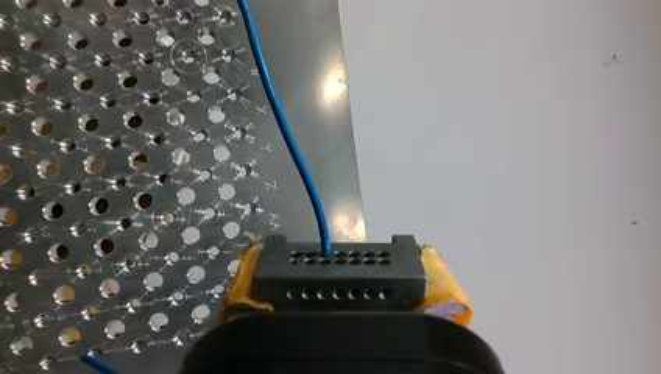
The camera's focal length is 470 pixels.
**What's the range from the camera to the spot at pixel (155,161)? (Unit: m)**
Approximately 0.232 m.

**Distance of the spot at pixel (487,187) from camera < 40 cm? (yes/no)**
yes

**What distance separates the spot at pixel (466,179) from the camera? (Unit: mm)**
I'd say 288 mm.

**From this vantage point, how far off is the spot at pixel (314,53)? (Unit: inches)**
It's 10.0 in away.

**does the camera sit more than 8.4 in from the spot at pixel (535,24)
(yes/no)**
yes

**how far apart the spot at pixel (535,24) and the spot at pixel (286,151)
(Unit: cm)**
Looks like 18.7 cm.

